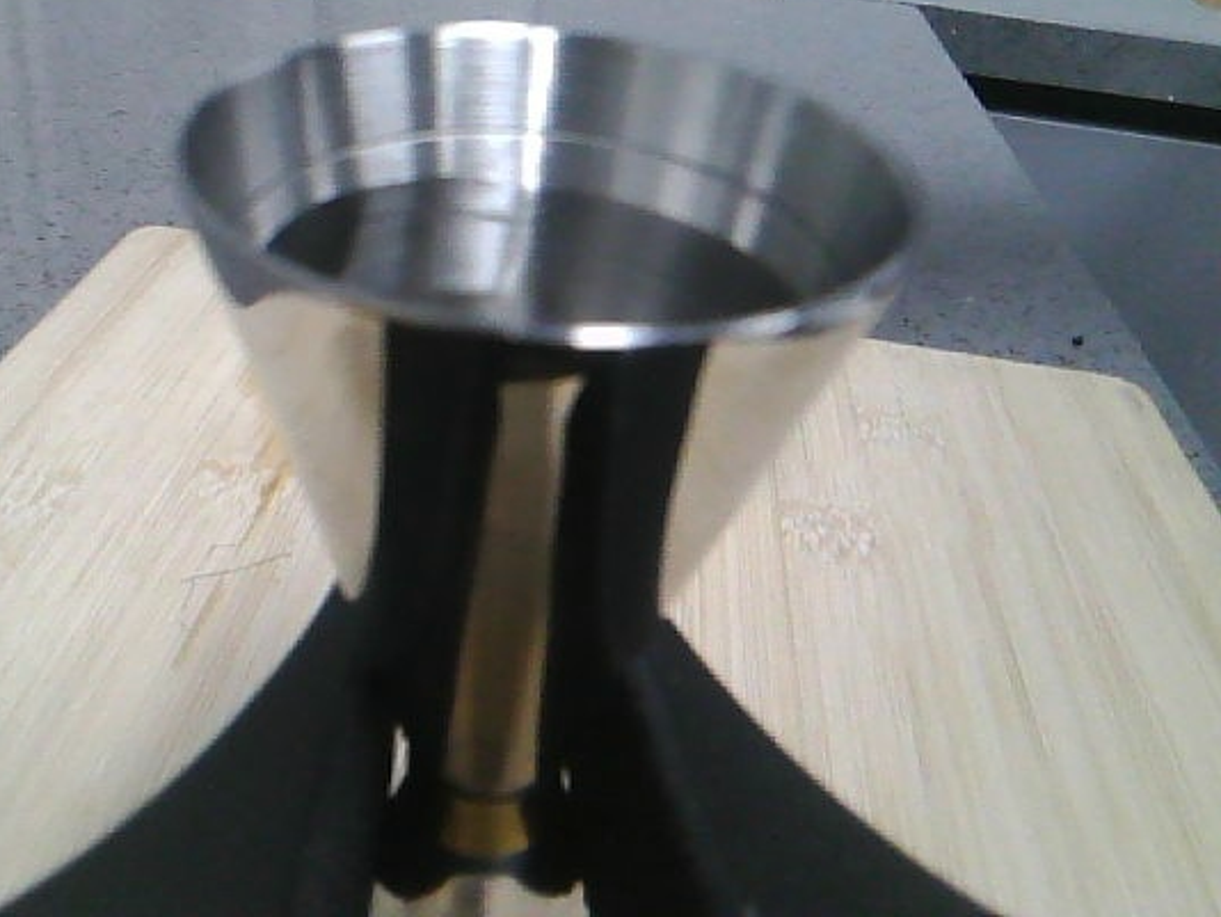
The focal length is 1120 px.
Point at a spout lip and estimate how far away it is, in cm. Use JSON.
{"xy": [305, 133], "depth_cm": 8.7}
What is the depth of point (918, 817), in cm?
17.9
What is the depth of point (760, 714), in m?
0.194
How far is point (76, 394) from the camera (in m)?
0.252
